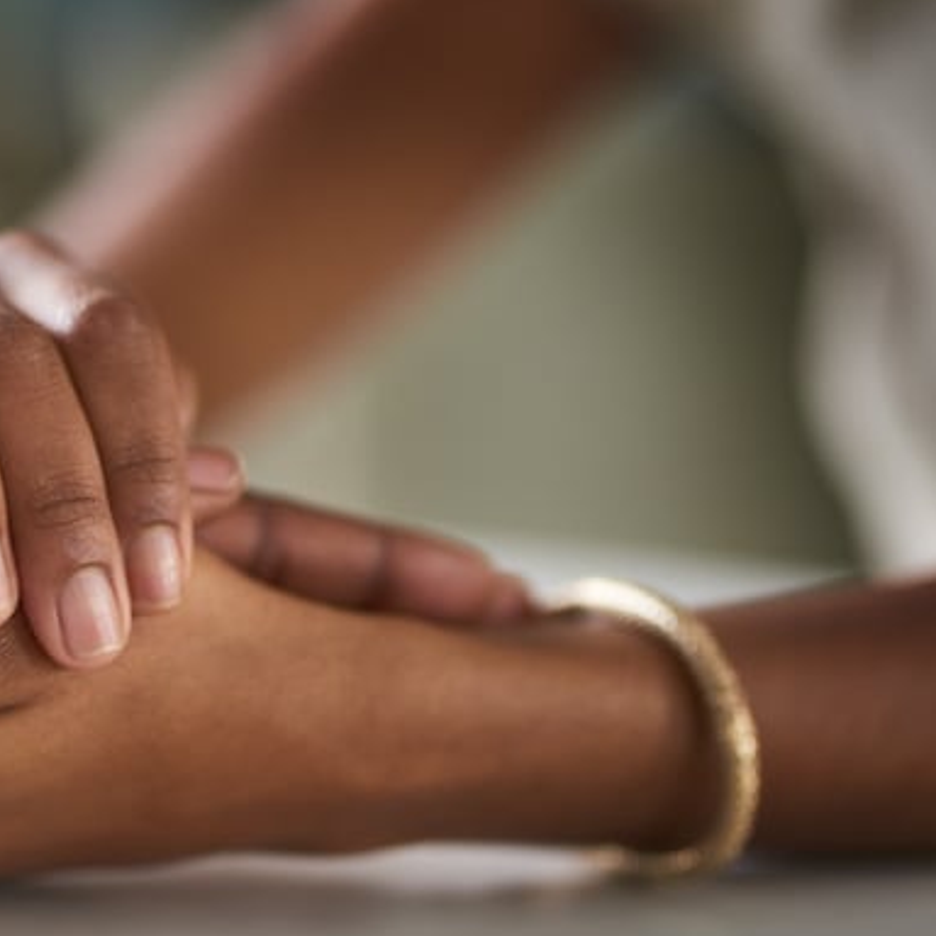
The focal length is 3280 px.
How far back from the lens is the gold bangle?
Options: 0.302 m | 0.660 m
0.660 m
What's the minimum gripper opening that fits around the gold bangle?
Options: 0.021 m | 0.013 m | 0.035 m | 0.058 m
0.058 m
